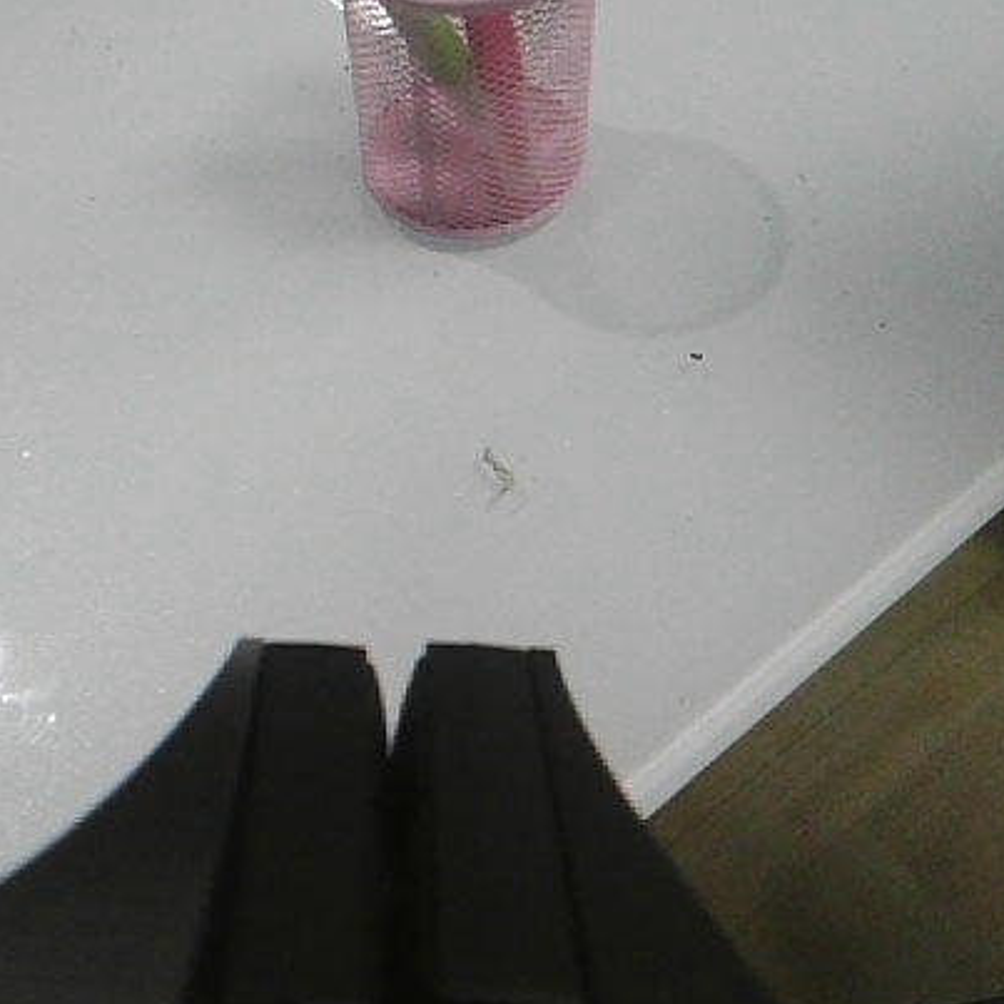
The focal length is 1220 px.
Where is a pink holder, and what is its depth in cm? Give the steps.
Position in the image: (474, 103)
Opposite edges: (352, 78), (589, 78)
Span in the image = 589 - 352 = 237 px
Real span ~ 7.5 cm
Distance = focal length * real span / span in the image = 1220 * 7.5 / 237 = 38.6 cm
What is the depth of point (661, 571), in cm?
34.5
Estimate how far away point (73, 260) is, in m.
0.429
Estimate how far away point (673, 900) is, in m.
0.080
